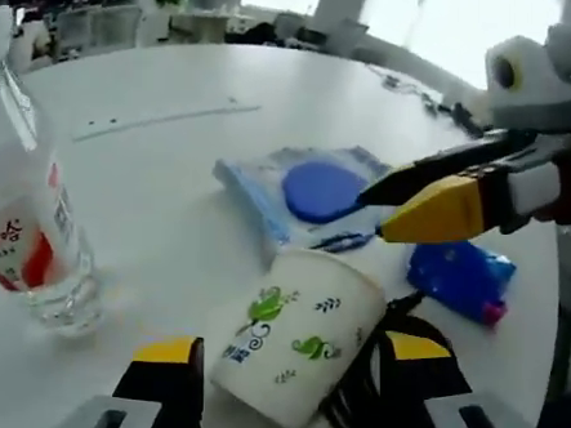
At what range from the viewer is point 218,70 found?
560mm

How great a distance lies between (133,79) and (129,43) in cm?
168.8

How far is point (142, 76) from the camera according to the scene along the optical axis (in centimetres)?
45.9

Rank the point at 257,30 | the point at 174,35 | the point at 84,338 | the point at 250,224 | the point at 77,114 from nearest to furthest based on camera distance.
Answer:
the point at 84,338 → the point at 250,224 → the point at 77,114 → the point at 257,30 → the point at 174,35

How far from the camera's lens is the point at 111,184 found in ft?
0.740

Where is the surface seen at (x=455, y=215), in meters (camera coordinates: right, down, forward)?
(0.075, 0.000, 0.104)

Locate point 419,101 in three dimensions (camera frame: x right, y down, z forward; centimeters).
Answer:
(51.0, -43.3, 89.1)

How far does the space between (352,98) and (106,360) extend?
672 millimetres

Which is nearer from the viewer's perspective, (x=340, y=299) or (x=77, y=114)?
(x=340, y=299)

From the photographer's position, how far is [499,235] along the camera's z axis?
33.6cm

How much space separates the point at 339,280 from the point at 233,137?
0.858 ft

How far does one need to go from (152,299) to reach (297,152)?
0.216 meters

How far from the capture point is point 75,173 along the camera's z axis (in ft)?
0.736

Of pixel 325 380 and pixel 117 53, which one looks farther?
pixel 117 53

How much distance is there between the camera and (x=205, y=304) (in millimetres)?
169

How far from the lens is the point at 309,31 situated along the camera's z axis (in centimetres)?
217.6

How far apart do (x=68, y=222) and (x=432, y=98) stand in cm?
132.3

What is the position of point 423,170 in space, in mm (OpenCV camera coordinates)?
(94, -30, 169)

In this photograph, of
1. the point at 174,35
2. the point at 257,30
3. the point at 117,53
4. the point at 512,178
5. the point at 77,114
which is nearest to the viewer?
the point at 512,178

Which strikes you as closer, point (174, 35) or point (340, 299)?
point (340, 299)

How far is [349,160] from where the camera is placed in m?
0.332

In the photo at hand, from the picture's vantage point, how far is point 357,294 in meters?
0.127

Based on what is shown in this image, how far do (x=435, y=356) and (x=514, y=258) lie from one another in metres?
0.372
